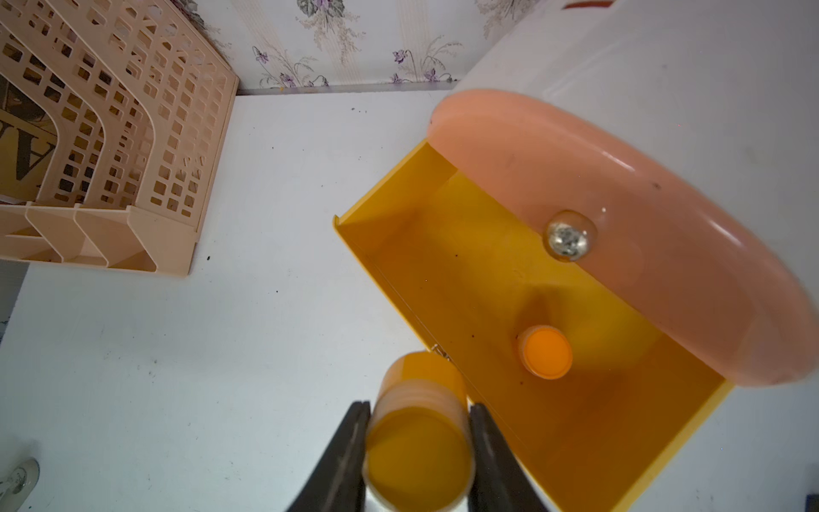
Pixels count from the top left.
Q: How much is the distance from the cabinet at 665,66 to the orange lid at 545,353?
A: 158 mm
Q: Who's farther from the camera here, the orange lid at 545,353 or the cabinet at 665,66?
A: The orange lid
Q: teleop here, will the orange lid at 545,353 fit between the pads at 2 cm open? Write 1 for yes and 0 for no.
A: 0
